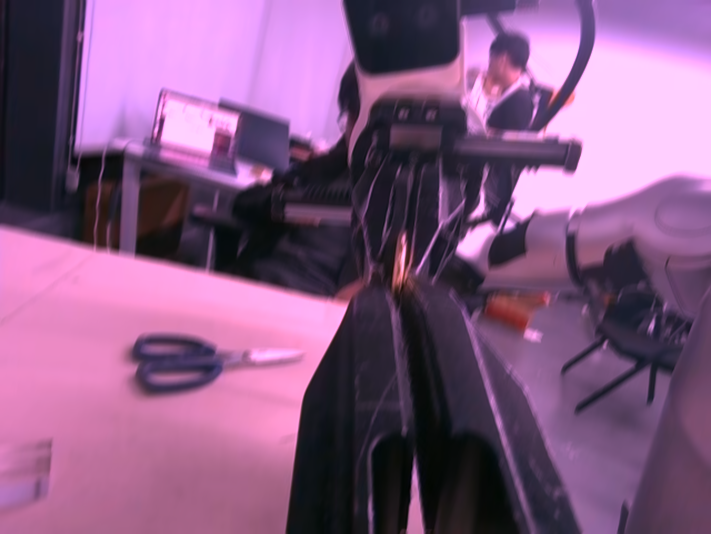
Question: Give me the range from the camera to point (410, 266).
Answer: 11.3 centimetres

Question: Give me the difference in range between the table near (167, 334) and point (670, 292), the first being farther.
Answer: 15.7 centimetres

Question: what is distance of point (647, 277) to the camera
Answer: 29.9 centimetres

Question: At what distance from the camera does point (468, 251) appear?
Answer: 35.1 centimetres

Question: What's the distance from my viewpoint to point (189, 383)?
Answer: 37.7 centimetres

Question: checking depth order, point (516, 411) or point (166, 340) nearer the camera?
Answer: point (516, 411)

